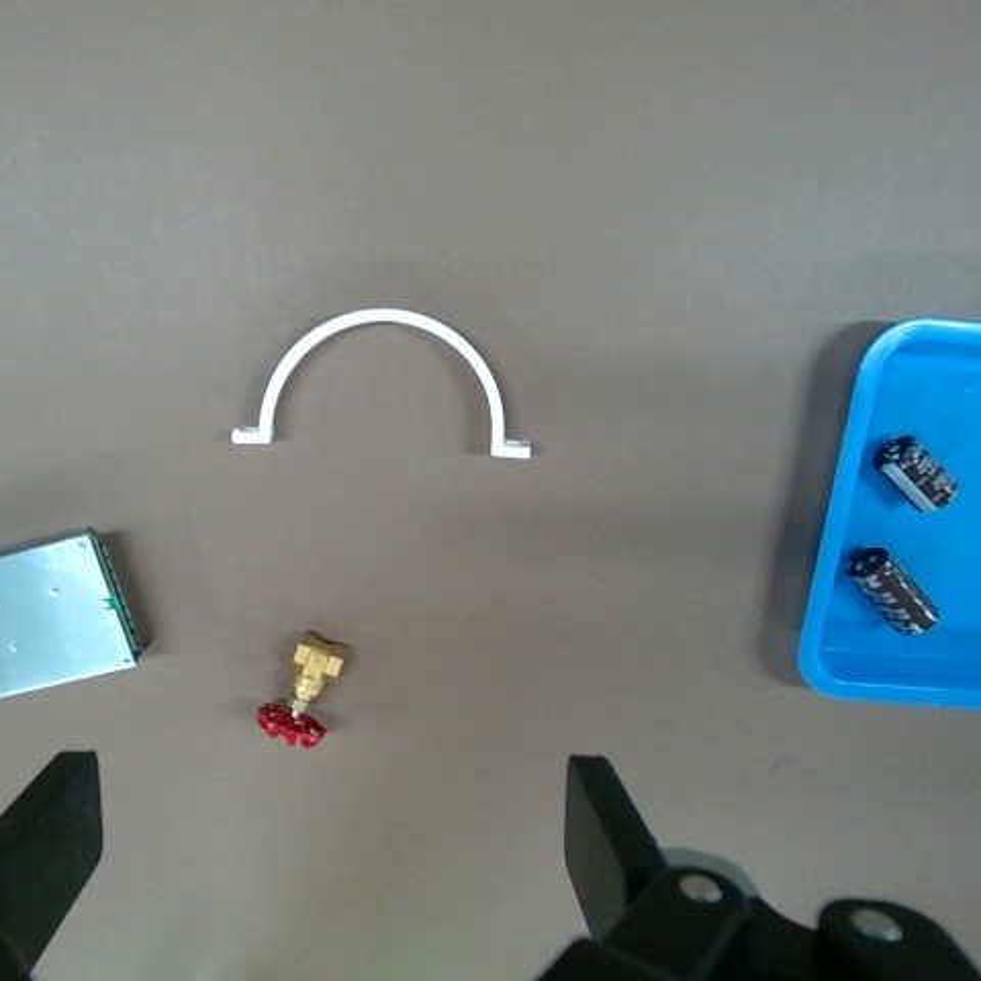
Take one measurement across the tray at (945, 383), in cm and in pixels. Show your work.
Actual span: about 26.5 cm
Opposite edges: (914, 321), (914, 702)
Apparent span = 702 - 321 = 381 px
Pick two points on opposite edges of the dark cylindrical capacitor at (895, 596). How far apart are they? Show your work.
Actual span: about 7.0 cm
Opposite edges: (858, 552), (925, 630)
Apparent span = sqrt((925 - 858)^2 + (630 - 552)^2) = 103 px
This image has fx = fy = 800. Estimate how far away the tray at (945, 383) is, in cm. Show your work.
Depth = focal length * actual span / apparent span = 800 * 26.5 / 381 = 55.6 cm
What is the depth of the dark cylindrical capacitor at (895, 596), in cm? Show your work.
Depth = focal length * actual span / apparent span = 800 * 7.0 / 103 = 54.4 cm
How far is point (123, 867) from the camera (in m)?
0.64
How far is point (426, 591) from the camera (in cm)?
57.3
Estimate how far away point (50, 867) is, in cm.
13.0
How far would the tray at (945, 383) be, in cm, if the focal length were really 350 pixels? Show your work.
Depth = focal length * actual span / apparent span = 350 * 26.5 / 381 = 24.3 cm
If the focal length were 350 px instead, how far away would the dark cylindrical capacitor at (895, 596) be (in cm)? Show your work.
Depth = focal length * actual span / apparent span = 350 * 7.0 / 103 = 23.8 cm
